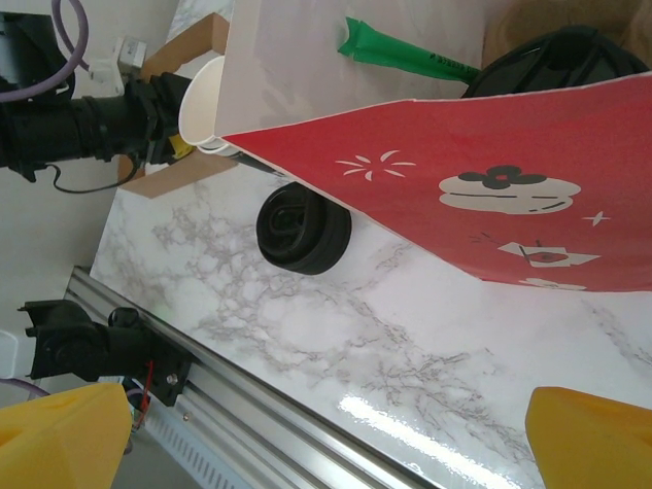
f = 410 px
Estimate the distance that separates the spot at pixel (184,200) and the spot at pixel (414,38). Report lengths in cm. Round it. 45
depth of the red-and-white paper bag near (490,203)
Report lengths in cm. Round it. 13
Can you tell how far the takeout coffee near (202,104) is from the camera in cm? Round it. 38
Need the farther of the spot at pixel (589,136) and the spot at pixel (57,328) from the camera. spot at pixel (57,328)
